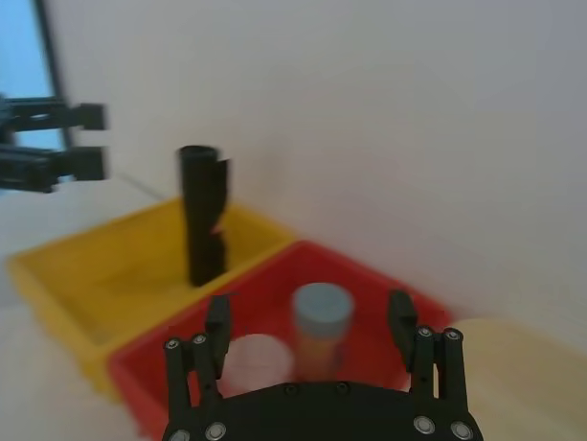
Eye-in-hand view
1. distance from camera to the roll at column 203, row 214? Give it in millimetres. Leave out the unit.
389
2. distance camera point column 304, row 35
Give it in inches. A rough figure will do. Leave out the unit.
14
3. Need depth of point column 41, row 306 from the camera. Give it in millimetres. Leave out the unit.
342
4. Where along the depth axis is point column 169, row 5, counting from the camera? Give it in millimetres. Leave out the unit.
458
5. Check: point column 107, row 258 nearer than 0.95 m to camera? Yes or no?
Yes
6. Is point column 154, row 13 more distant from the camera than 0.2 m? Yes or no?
Yes
